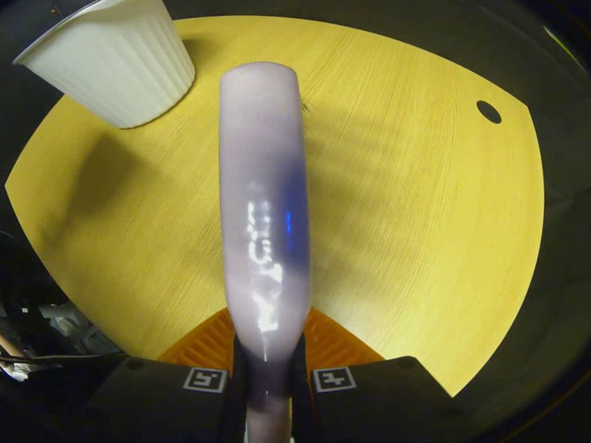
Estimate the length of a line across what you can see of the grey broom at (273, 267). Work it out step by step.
Actual size: about 3.5 cm
Opposite edges: (223, 269), (310, 266)
Size in the image = sqrt((310 - 223)^2 + (269 - 266)^2) = 87 px
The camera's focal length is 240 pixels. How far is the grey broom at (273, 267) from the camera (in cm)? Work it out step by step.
Depth = focal length * actual size / size in the image = 240 * 3.5 / 87 = 9.7 cm
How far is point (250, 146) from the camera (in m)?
0.090
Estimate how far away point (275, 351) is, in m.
0.089
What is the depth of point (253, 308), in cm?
8.9
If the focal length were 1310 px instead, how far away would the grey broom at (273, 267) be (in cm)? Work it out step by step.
Depth = focal length * actual size / size in the image = 1310 * 3.5 / 87 = 52.7 cm
